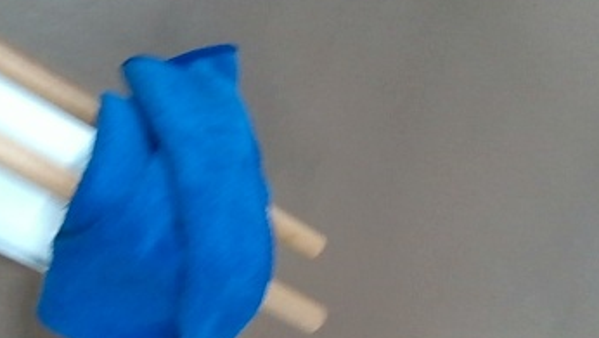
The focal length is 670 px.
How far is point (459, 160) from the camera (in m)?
0.543
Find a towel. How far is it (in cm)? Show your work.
Location: (158, 274)
Edge pixels: (86, 170), (271, 234)
Span in the image = √((271 − 86)² + (234 − 170)²) = 196 px
Actual span ≈ 9.0 cm
Depth = focal length × actual span ÷ span in the image = 670 × 9.0 ÷ 196 = 30.8 cm
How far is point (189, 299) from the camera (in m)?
0.299
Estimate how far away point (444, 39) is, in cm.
53.9
